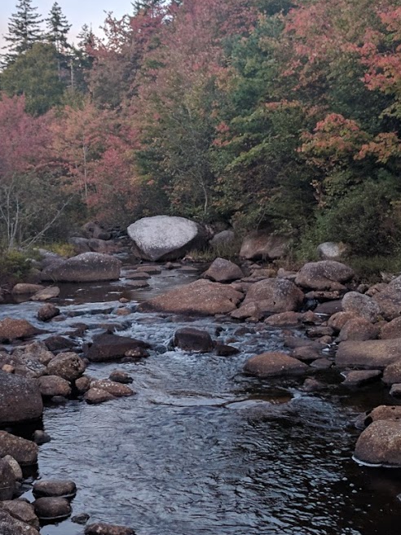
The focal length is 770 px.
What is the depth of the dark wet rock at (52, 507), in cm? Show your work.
Opposite edges: (33, 508), (71, 508)
Physical span ≈ 36.4 cm
Span in pixels = 71 - 33 = 38 px
Distance from the camera = focal length * physical span / span in pixels = 770 * 36.4 / 38 = 737.6 cm
